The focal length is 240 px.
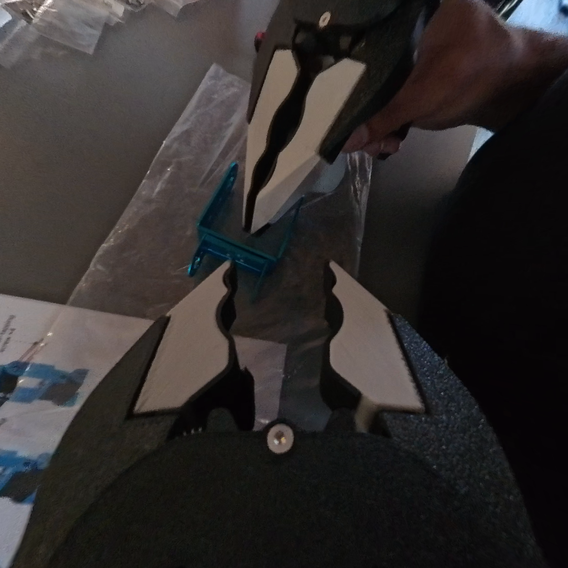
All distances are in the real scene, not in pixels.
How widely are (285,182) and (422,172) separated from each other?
0.648 ft

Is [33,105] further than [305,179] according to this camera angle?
Yes

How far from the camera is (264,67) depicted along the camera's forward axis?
0.141m

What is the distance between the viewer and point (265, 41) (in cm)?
14.1

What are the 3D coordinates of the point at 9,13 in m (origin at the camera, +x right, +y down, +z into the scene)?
(-0.204, -0.201, 0.177)

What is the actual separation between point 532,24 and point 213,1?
4.345 m

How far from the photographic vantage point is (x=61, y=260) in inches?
5.76

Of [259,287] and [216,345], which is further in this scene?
[259,287]

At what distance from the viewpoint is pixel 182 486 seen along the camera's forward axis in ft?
0.146

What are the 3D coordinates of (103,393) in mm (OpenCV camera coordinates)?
(-48, 29, 64)

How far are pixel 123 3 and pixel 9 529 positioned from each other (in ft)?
1.269

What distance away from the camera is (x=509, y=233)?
0.155 metres

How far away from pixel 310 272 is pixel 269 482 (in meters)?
0.150

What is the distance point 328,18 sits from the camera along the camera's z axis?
115 mm

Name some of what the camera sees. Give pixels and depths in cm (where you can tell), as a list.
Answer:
- blue metal U-shaped bracket (234, 249): 15.3 cm
- clear plastic bag (147, 221)

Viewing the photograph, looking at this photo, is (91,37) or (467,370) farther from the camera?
(91,37)

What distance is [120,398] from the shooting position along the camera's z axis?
0.206ft

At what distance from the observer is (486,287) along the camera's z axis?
0.162 m
